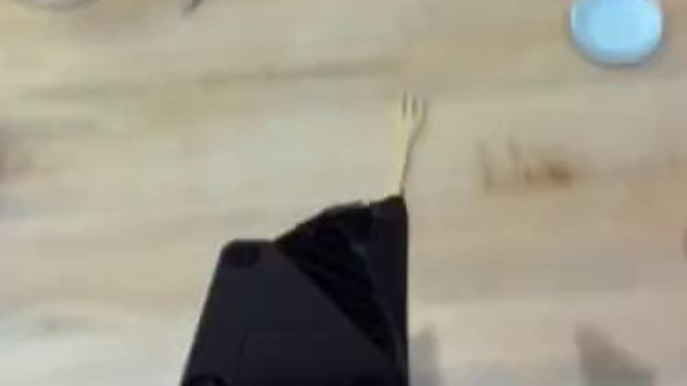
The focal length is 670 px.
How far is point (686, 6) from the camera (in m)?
0.604
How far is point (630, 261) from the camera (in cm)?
51.5
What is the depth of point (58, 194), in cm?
56.2
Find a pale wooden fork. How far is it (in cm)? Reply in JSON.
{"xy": [410, 108], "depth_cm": 57.7}
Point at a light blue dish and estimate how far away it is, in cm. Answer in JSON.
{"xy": [617, 17], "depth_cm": 60.0}
